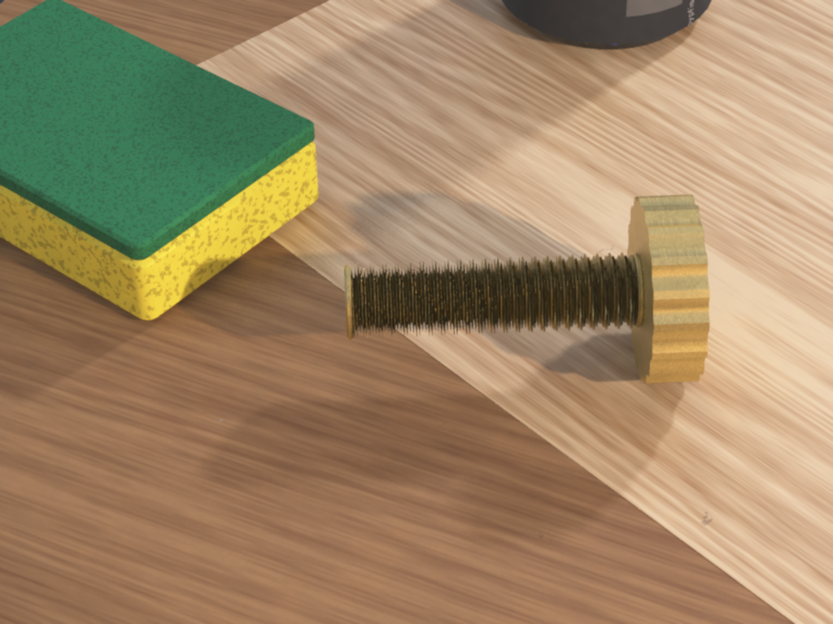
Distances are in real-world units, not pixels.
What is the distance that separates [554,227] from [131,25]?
0.17 meters

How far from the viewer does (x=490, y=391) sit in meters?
0.50

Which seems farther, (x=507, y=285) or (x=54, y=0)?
(x=54, y=0)

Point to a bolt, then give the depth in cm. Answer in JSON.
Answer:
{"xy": [568, 292], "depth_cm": 48.0}

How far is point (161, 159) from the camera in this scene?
0.53 meters

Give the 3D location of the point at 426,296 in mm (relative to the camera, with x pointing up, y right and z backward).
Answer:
(4, 3, -482)

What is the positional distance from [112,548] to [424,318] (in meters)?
0.10

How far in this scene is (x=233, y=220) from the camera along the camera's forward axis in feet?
1.73

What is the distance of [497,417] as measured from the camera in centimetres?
49.1

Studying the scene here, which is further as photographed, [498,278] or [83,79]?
[83,79]

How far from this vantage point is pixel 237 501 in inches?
18.51

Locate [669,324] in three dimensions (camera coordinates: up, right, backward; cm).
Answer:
(-0.3, 6.2, -46.8)

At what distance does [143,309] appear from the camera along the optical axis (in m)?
0.52

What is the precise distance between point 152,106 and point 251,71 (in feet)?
0.22

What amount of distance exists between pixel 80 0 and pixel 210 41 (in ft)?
0.17

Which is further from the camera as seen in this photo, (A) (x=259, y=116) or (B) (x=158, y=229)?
(A) (x=259, y=116)

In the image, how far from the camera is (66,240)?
522 millimetres

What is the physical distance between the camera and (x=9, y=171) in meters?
0.53
